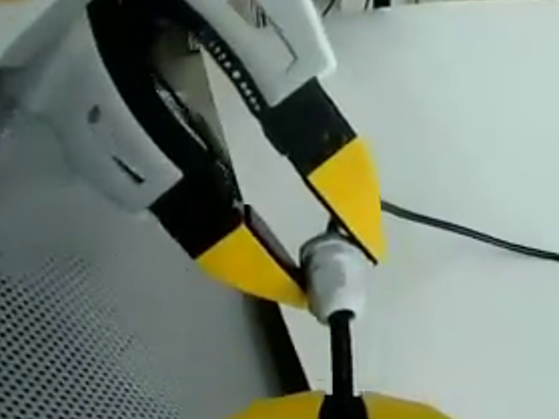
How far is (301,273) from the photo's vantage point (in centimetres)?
14.8

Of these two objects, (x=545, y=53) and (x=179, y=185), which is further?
(x=545, y=53)

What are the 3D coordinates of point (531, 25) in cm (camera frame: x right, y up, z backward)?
(41.1, 31.6, -56.9)

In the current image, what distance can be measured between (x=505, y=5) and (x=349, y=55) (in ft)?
1.20

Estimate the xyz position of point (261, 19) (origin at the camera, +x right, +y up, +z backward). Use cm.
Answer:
(-0.7, 5.5, -11.5)

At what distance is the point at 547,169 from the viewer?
367 millimetres

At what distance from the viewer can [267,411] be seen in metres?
0.10

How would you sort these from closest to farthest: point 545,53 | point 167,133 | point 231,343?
1. point 167,133
2. point 231,343
3. point 545,53

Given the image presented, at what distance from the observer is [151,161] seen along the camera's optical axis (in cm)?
12.4

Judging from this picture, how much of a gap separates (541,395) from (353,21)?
1.793 feet

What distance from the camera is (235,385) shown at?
0.27 m

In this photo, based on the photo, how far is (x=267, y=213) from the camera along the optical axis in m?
0.36

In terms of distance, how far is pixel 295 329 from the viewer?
295 mm

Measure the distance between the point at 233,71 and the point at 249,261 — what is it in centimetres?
6.3

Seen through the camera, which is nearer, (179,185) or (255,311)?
(179,185)

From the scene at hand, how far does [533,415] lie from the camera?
229 mm

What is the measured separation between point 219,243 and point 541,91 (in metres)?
0.50

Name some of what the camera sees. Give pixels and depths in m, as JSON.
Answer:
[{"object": "gland", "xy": [333, 279], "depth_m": 0.134}]
